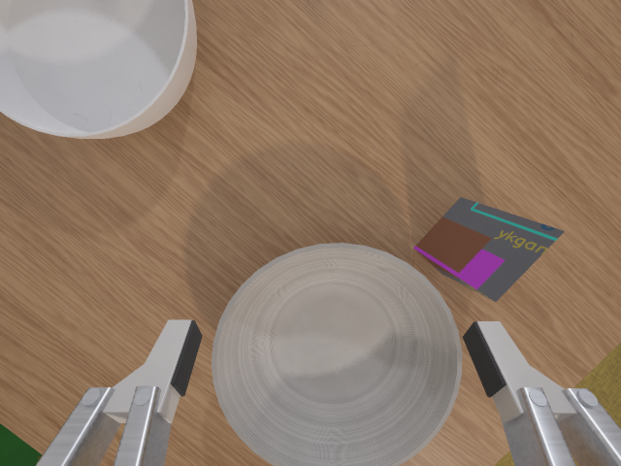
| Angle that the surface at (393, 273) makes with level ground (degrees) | 53 |
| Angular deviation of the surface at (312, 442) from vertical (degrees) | 41 |
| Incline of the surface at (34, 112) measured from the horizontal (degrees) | 73 |
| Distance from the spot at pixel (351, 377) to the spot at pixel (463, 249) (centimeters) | 11.8 |
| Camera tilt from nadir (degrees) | 5 |
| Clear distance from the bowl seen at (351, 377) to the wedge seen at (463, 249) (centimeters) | 1.3 |
